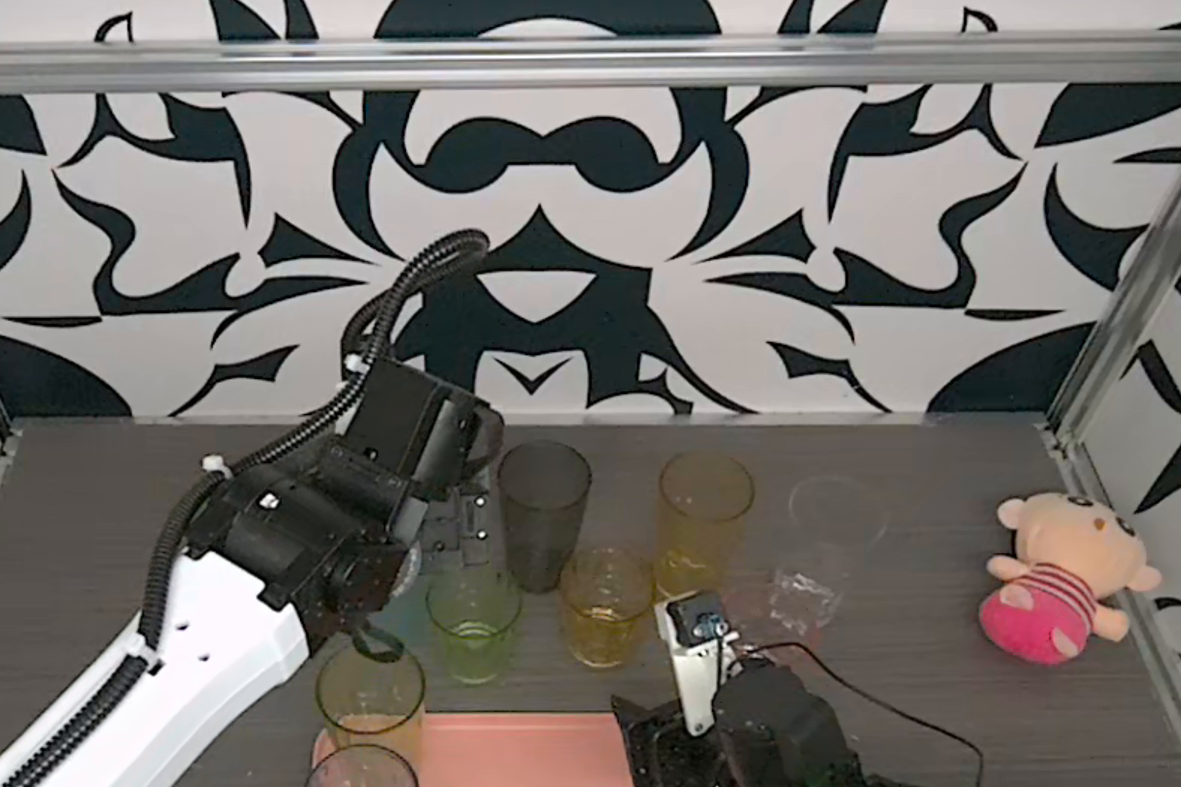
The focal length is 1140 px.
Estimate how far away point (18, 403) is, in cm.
128.6
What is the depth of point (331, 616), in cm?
54.1
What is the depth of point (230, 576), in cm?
51.1
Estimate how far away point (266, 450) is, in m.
0.580
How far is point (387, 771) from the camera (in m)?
0.827
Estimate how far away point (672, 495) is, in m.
1.003
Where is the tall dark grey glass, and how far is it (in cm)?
(549, 481), 101.5 cm
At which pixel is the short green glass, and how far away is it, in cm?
(474, 621), 106.1 cm
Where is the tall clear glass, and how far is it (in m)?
(831, 520), 0.981 m
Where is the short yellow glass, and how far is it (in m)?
(603, 591), 1.046 m
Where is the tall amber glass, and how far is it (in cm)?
(703, 493), 100.2 cm
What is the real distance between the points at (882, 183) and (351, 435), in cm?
71.9
